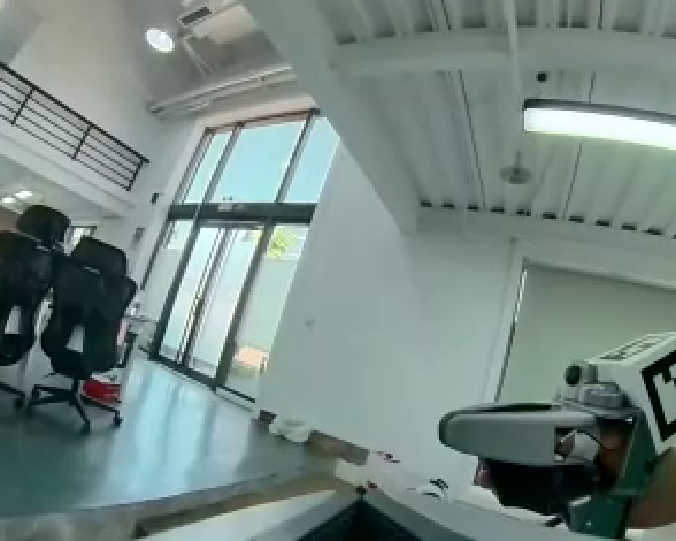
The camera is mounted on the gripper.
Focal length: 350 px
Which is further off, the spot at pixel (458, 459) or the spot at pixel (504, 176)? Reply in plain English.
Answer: The spot at pixel (458, 459).
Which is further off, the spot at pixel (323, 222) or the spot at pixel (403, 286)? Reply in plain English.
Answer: The spot at pixel (323, 222).
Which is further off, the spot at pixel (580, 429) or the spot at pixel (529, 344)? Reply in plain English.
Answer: The spot at pixel (529, 344).
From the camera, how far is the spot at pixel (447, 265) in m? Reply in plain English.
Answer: 3.29 m from the camera.
